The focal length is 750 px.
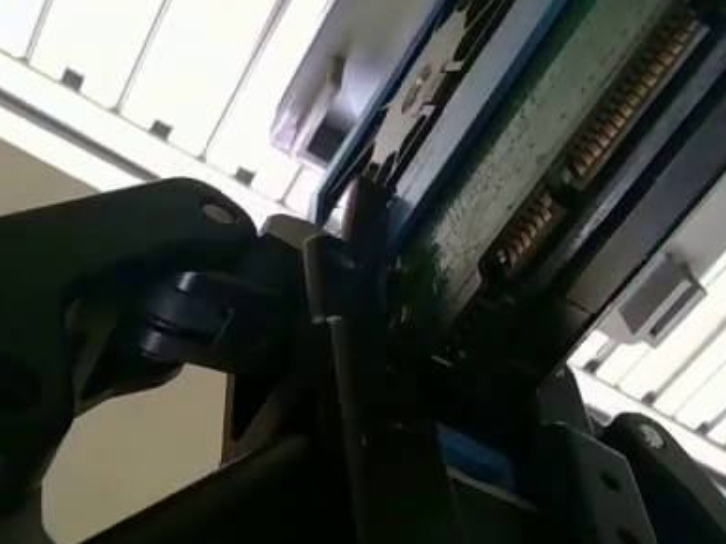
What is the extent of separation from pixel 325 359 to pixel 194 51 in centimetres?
24.2

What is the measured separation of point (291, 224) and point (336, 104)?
180mm

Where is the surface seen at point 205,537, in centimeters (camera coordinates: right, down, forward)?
(-1.5, 2.6, 7.1)

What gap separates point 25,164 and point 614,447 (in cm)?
29.9

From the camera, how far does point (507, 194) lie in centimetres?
11.1

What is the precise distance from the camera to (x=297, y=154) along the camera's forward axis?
31.6 cm

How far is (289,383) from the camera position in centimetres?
10.1

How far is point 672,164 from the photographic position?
9.8 cm

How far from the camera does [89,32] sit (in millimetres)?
304

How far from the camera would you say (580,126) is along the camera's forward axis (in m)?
0.101

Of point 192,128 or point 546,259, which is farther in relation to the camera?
point 192,128

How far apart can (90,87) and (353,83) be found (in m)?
0.112

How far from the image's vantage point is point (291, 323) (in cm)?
11.1

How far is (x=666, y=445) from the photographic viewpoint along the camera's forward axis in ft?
0.374

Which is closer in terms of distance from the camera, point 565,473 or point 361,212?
point 565,473

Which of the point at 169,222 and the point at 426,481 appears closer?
the point at 426,481

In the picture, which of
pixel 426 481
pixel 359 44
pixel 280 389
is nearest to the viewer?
pixel 426 481

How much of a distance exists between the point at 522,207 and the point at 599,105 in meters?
0.017

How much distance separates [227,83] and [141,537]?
0.266m

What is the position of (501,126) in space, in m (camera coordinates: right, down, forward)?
(0.023, -0.024, 0.121)

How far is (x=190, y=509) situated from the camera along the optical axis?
0.074 metres

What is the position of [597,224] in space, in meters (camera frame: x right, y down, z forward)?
(0.033, -0.007, 0.104)

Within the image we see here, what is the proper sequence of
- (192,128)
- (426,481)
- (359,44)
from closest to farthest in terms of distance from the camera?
(426,481)
(359,44)
(192,128)
